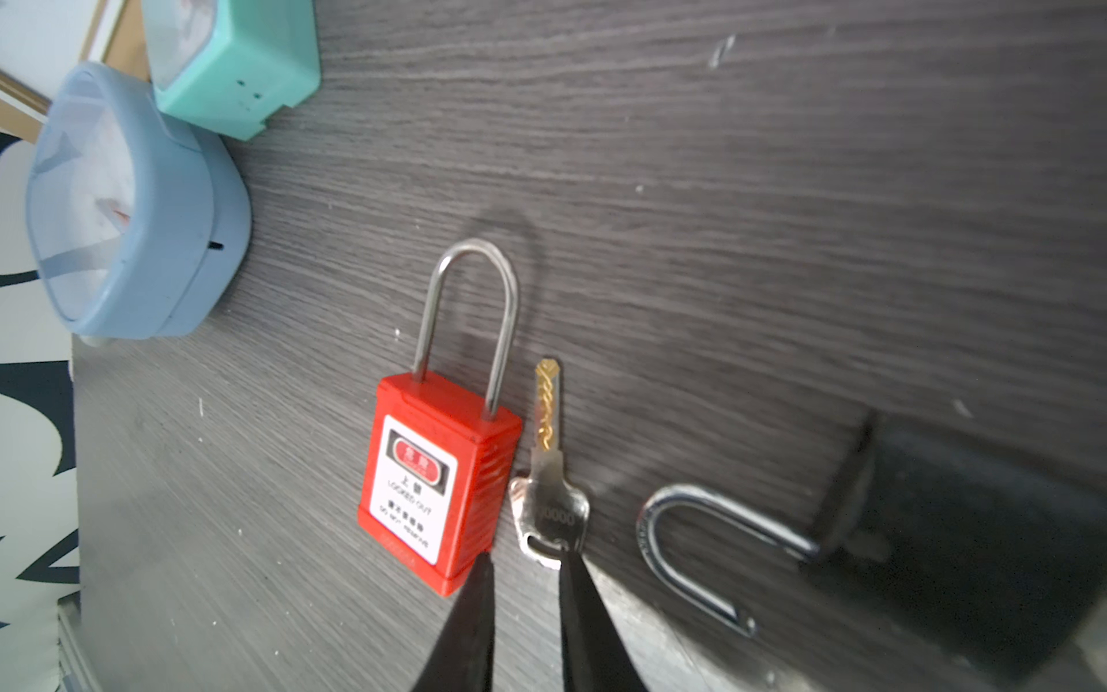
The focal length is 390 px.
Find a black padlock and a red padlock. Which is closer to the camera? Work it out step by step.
Black padlock: pixel (959, 541), depth ≈ 6.0 cm
Red padlock: pixel (444, 443), depth ≈ 9.8 cm
Comparison: 6.0 < 9.8
Answer: black padlock
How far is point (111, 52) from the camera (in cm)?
18.5
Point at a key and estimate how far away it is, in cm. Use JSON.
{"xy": [548, 503], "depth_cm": 10.6}
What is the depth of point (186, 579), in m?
0.24
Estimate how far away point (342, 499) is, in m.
0.15
